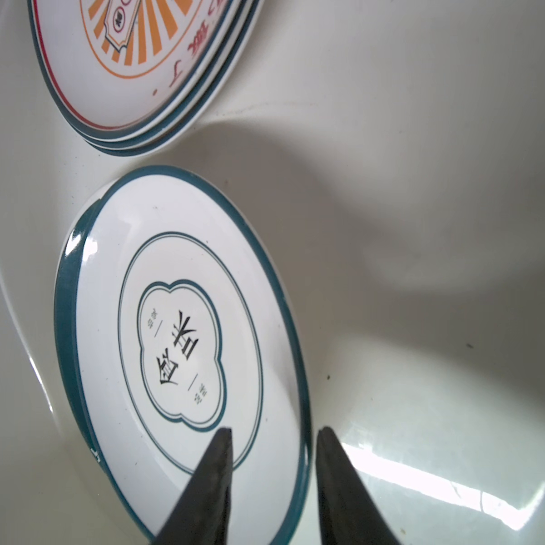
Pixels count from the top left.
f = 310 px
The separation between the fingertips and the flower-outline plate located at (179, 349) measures 81 mm.
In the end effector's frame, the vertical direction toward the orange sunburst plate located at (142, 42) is up.
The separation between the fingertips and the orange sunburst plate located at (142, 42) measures 179 mm.
